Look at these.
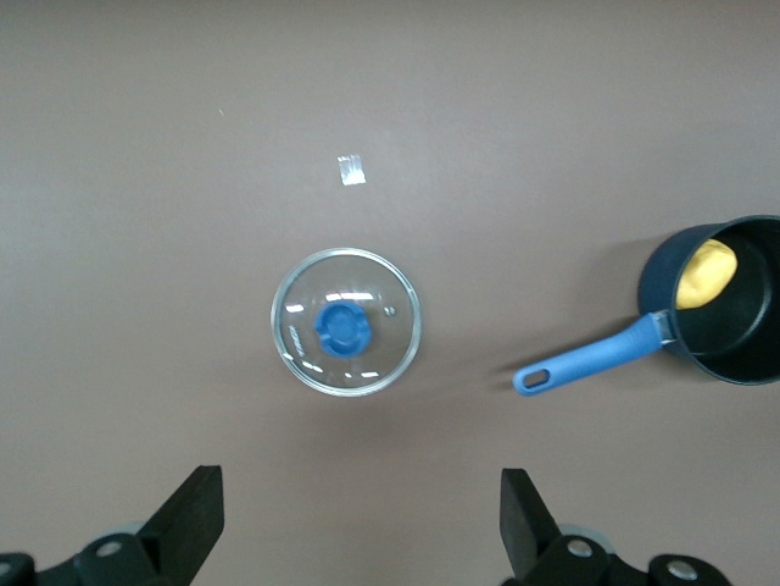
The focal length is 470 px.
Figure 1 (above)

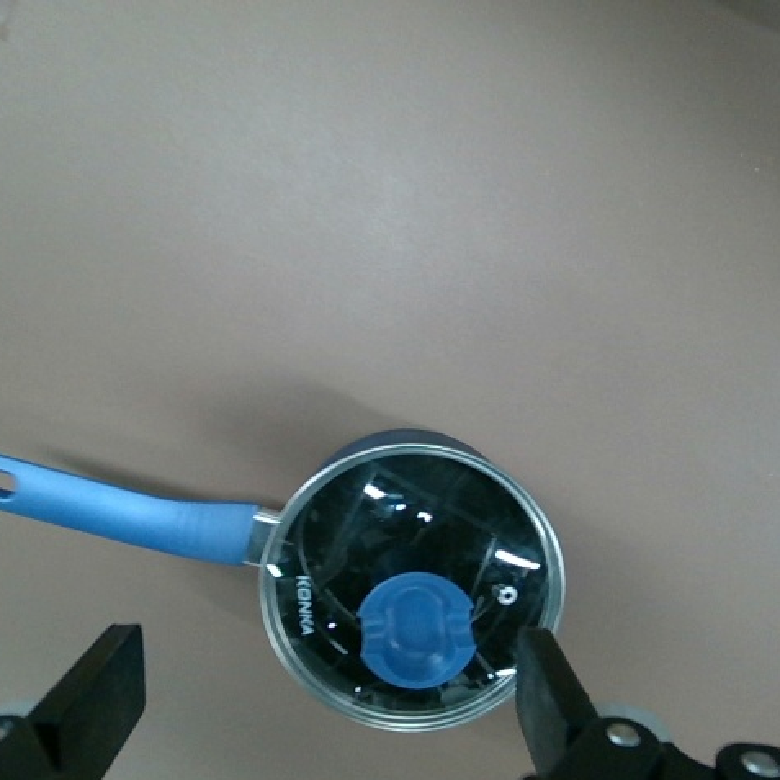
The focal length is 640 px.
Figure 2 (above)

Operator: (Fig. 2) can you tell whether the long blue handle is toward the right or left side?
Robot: Left.
